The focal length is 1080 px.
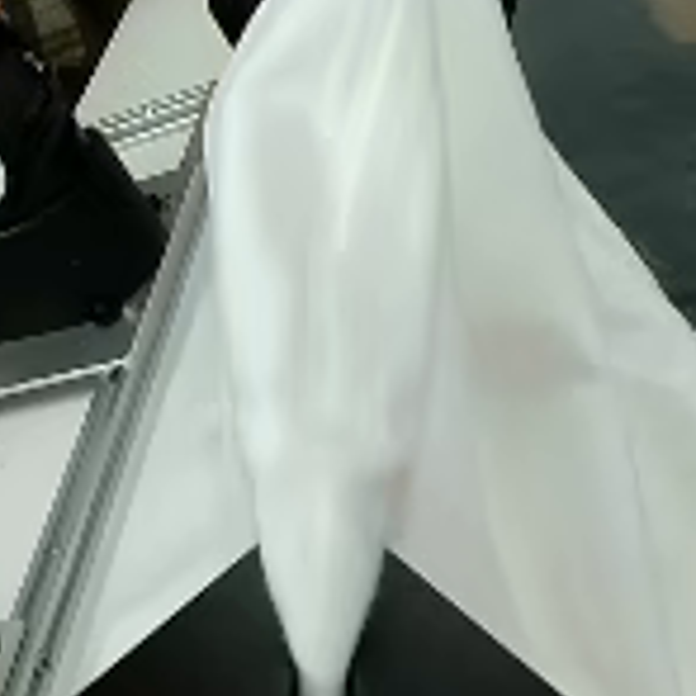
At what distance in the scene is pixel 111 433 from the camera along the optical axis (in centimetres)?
58.7

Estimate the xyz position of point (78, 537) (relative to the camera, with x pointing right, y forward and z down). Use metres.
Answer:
(-0.135, 0.534, 0.095)

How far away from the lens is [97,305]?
646 mm

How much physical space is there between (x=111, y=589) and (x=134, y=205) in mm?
255

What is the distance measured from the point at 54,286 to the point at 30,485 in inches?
4.74

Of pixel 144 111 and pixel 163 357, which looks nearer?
pixel 163 357

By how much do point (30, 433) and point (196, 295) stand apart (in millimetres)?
129

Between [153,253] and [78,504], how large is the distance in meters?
0.18

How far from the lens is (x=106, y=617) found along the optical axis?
0.49 m

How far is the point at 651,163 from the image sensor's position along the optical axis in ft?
1.86

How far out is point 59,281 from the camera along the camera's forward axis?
2.087 feet

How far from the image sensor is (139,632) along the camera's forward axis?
1.558ft

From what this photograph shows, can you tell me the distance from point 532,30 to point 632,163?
188mm

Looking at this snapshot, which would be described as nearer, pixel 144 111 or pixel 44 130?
pixel 44 130

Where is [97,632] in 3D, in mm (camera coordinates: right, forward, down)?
(-116, 490, 131)

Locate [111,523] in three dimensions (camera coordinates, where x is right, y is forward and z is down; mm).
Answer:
(-120, 542, 89)

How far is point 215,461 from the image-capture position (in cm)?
54.2

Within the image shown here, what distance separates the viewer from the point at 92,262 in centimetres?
63.7

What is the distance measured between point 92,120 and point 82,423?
0.39 meters

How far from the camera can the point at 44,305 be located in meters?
0.65
